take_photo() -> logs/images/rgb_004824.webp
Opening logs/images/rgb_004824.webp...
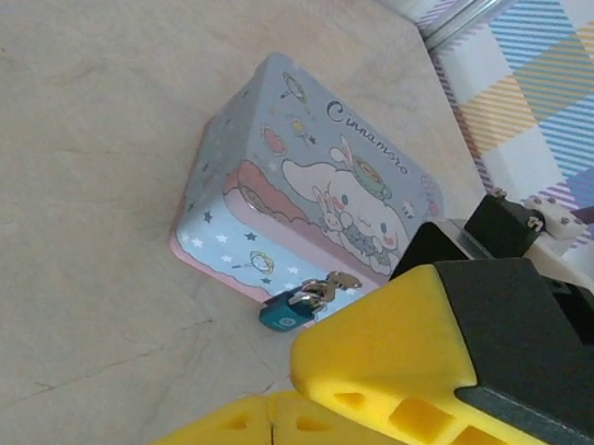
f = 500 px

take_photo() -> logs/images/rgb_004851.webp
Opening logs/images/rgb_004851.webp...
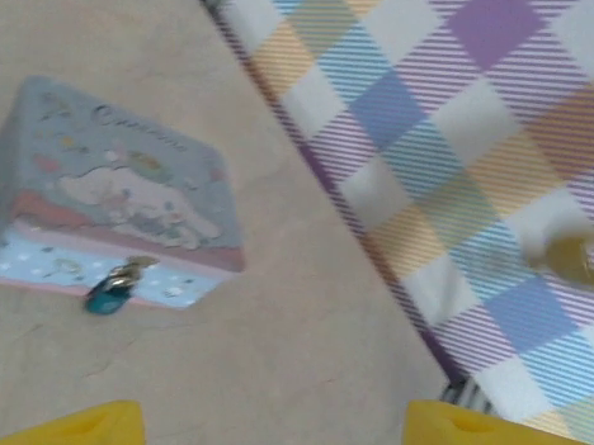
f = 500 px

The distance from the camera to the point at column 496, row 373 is 739 millimetres.
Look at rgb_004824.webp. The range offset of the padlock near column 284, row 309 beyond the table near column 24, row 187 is 55 millimetres.
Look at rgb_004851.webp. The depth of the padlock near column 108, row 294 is 344 millimetres.
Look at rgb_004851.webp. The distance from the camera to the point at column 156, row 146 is 390 millimetres.
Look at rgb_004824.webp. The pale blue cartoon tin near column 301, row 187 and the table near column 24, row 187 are 143 millimetres apart.
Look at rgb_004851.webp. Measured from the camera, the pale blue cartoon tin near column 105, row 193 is 327 millimetres away.
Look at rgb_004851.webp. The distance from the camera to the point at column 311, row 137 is 818 millimetres.
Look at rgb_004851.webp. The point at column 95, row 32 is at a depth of 545 millimetres.
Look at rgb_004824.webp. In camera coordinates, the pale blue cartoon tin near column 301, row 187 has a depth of 275 millimetres.
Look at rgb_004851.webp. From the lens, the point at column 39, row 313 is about 327 millimetres away.
